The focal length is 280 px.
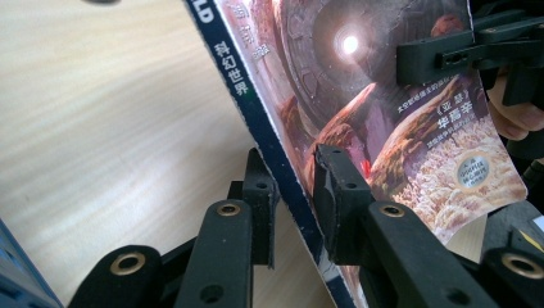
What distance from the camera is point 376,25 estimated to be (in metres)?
0.15

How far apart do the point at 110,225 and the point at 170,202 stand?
1.62 inches

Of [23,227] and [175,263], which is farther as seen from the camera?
[23,227]

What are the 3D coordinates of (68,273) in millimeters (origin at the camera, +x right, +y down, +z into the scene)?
(-122, 72, 165)

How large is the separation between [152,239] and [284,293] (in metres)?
0.10

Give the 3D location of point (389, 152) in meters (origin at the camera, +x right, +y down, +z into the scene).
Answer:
(0.073, -0.001, 0.172)

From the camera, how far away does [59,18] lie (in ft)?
1.00

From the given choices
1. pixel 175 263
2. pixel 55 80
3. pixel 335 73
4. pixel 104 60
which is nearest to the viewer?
pixel 175 263

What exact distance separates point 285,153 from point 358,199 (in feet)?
0.08

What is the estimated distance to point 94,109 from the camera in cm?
24.3

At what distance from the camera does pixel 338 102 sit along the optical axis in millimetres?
154

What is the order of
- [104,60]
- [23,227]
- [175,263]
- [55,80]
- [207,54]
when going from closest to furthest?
[175,263], [23,227], [55,80], [104,60], [207,54]

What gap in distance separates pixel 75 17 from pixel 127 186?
0.779 ft

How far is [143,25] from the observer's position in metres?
0.34

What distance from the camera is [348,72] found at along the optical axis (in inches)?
6.13

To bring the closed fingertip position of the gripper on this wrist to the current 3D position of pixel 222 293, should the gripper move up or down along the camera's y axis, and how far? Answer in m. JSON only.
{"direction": "down", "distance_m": 0.017}

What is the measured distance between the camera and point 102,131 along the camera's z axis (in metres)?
0.23

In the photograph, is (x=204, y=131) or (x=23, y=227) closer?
(x=23, y=227)

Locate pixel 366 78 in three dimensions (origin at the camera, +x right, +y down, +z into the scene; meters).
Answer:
(0.054, -0.043, 0.159)

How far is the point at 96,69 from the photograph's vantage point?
0.27 metres

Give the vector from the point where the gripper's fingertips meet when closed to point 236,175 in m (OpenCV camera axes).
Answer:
(-0.040, 0.011, 0.130)

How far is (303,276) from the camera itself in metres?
0.20

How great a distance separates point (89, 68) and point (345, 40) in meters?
0.25

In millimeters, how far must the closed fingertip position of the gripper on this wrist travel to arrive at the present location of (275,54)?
60

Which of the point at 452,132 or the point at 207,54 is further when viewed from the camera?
the point at 207,54

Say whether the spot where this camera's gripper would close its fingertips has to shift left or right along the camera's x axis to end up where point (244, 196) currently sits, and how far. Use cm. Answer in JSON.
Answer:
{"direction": "left", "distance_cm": 1.8}

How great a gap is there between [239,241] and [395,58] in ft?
0.48
